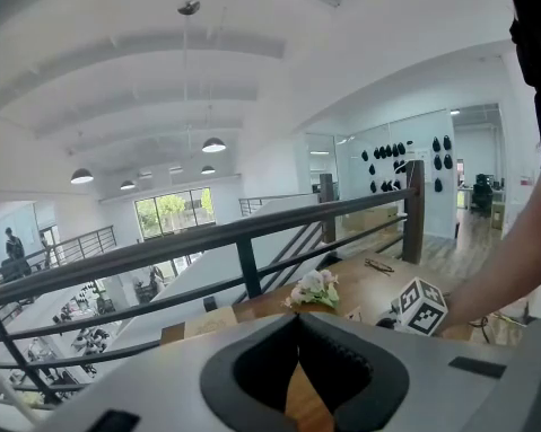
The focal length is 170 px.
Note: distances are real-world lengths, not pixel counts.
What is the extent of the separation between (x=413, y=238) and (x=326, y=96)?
204.4 cm

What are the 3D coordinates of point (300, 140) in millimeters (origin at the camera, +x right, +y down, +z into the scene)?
(607, -1598, 3407)

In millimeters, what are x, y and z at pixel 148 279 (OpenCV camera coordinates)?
(-5353, 2601, 6440)

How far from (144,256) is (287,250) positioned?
194.6 cm

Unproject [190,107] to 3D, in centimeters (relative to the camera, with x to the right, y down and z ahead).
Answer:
(-199.4, -263.7, 371.8)

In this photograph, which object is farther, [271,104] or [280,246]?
[271,104]

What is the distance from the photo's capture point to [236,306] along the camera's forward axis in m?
0.575

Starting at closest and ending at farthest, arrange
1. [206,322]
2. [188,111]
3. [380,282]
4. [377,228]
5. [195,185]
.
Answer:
[206,322], [380,282], [377,228], [188,111], [195,185]

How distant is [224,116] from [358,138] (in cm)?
364.0

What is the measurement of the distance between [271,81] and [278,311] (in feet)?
13.243

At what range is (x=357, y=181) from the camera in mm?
3923

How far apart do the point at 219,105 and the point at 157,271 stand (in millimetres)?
6874

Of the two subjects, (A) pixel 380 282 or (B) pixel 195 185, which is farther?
(B) pixel 195 185

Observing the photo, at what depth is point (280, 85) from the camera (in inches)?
112.17

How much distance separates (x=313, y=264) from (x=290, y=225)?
6.237 feet

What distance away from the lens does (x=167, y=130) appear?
13.949 feet

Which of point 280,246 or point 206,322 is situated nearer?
point 206,322

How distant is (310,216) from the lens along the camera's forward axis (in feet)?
2.492

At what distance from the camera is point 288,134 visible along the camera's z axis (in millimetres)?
3132

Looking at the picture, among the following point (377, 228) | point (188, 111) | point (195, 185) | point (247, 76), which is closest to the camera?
point (377, 228)

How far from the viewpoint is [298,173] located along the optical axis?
348.1cm

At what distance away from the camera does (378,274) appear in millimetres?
577

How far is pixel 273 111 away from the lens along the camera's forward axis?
3.260 m
